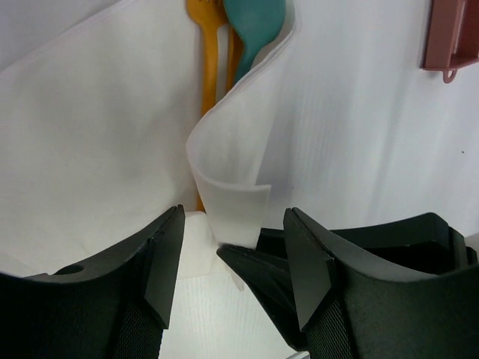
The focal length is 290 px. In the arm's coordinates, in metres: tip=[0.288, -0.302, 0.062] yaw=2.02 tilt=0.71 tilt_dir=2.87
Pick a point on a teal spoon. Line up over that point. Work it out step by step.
Teal spoon: at (257, 20)
Spot straight below the gripper: (224, 209)
Error right in the image ~ 0.033 m
Error up in the image ~ 0.095 m
Image right, in the arm's axes = (cos(yaw), sin(yaw)) = (cos(2.02), sin(2.02)) = (-0.434, 0.901)
Image up, in the arm's axes = (-sin(yaw), cos(yaw)) = (-0.901, -0.434)
Move = error right * image right + error up * image up = 0.033 * (-0.434, 0.901) + 0.095 * (-0.901, -0.434) = (-0.100, -0.011) m
Target = tip + move = (0.288, -0.302) + (-0.100, -0.011) = (0.188, -0.313) m
Distance to move = sqrt((-0.100)**2 + (-0.011)**2) = 0.101 m
Already lined up (within 0.02 m)? 0.101 >= 0.02, so no
